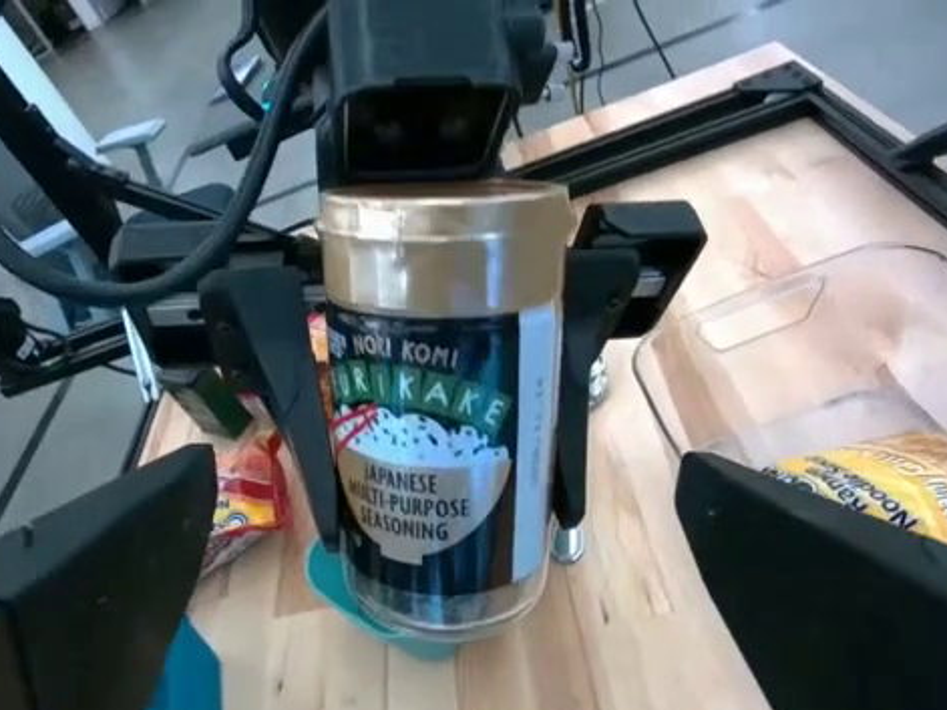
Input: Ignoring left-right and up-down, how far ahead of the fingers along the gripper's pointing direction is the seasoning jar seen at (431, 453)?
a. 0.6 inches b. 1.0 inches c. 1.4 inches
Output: c.
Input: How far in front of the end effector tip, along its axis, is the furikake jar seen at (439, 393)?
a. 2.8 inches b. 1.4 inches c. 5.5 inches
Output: b.
